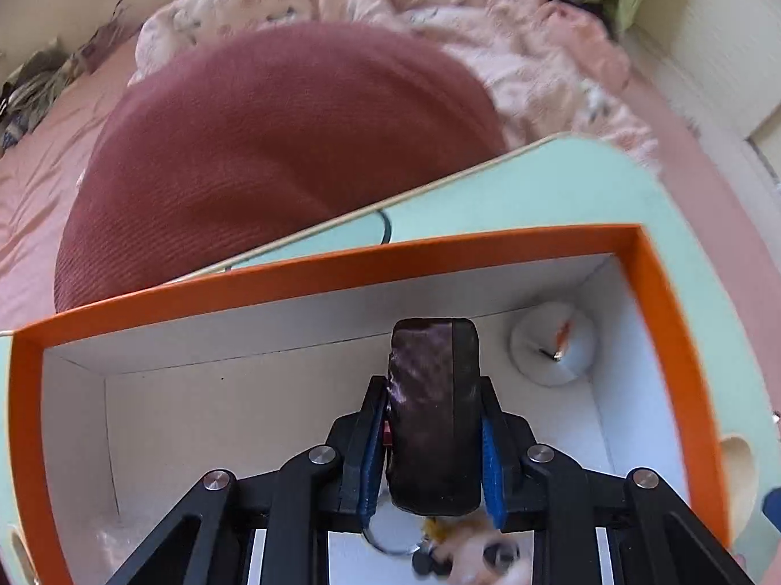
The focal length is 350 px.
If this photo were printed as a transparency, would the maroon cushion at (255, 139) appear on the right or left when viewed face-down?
Right
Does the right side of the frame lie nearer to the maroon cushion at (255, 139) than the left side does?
No
